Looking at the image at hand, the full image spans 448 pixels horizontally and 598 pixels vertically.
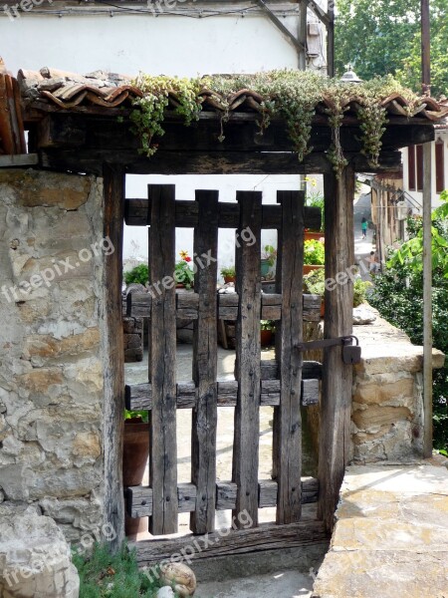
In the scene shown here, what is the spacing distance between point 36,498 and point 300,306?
1.87 metres

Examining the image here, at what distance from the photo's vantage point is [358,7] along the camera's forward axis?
1582 inches

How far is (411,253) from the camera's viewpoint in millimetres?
7754

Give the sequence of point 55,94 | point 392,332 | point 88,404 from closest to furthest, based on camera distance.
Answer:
point 55,94, point 88,404, point 392,332

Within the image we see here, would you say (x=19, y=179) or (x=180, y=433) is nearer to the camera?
(x=19, y=179)

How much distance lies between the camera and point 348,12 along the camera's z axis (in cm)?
4028

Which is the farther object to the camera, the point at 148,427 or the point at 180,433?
the point at 180,433

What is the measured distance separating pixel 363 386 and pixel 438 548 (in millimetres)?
1273

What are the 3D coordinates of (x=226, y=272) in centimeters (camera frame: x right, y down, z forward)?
(3, -34, 1117)

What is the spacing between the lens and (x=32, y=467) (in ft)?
15.0

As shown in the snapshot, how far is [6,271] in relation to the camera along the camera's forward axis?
4418mm

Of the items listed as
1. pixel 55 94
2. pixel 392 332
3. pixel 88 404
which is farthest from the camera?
pixel 392 332

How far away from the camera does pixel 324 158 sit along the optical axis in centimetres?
495

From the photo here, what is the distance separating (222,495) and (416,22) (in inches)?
1497

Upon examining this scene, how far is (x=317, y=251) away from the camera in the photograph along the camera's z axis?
9.95m

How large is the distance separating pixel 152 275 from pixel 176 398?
2.39 ft

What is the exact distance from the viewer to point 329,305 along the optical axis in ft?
17.3

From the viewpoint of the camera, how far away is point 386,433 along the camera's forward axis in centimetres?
540

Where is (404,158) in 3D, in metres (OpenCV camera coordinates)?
(4.92, -3.81, 23.56)

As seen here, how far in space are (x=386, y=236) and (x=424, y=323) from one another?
22.6m

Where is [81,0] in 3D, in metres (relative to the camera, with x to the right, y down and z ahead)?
(-1.86, -3.87, 11.24)

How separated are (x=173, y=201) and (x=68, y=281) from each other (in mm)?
775

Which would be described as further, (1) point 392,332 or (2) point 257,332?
(1) point 392,332
